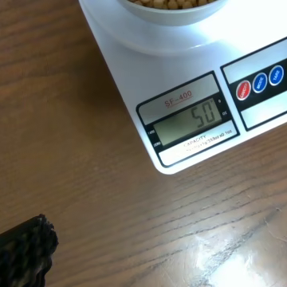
Input: how far left right up down to get on the scale seen at (197,88)
[cm] Answer in a sentence.
Output: Centering the claw on the scale seen at (197,88) means moving it 1.7 cm to the right and 2.2 cm up.
